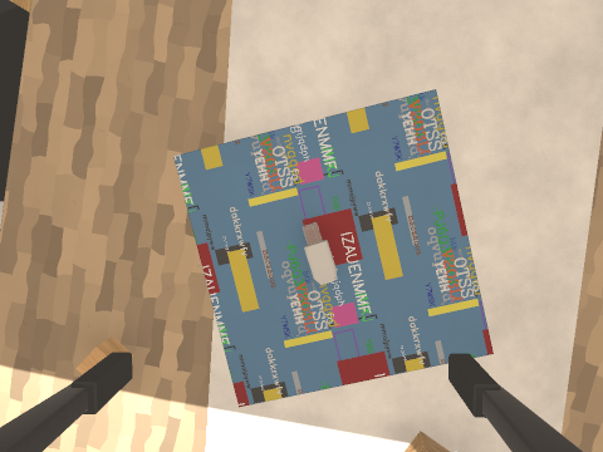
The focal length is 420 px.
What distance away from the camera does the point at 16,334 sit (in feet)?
1.431

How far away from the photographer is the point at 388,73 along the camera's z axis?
389 mm

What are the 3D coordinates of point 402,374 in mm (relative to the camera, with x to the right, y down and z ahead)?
(99, 145, 411)

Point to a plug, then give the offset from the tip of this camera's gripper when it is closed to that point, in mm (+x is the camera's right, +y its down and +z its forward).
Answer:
(319, 255), offset (18, -22, 182)

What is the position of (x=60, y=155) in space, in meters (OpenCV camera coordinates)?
(-0.234, -0.069, 0.418)

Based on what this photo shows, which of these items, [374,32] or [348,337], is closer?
[348,337]

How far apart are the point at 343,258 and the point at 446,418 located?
8.44 inches

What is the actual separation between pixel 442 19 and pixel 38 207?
42.5 cm

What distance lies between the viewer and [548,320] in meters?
0.397

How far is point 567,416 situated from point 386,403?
0.567 feet

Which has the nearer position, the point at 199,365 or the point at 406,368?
the point at 406,368

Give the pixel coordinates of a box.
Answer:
(371,234)

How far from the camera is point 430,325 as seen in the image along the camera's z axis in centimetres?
32.6

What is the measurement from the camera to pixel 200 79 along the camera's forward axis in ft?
1.320

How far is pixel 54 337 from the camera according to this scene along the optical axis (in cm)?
43.4

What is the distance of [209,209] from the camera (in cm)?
33.1

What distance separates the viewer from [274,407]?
16.66 inches

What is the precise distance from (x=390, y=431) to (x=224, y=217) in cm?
27.0

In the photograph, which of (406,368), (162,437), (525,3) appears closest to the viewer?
(406,368)
